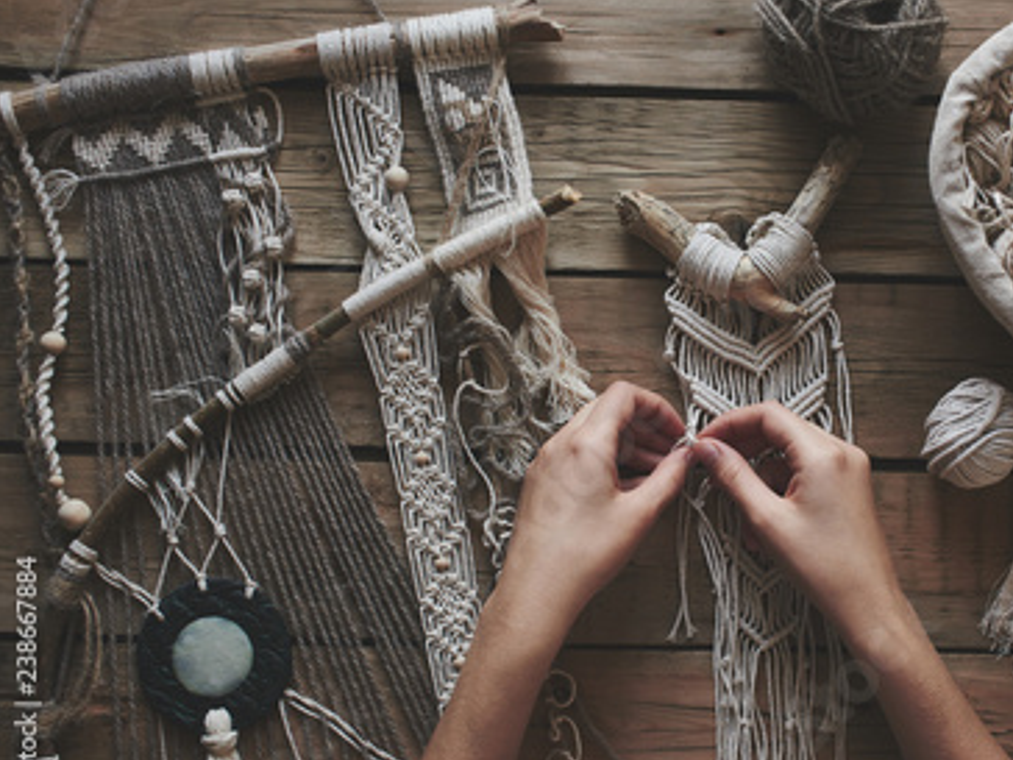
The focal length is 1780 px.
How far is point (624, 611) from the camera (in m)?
1.147
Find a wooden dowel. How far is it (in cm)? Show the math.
Location: (218, 416)
Opposite edges: (45, 594), (569, 187)
Size in pixels = sqrt((569 - 45)^2 + (594 - 187)^2) = 663 px
Real size: about 41.6 cm
Depth = focal length * real size / size in pixels = 1780 * 41.6 / 663 = 111.7 cm
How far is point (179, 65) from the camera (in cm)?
113.3
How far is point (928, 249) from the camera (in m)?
1.172
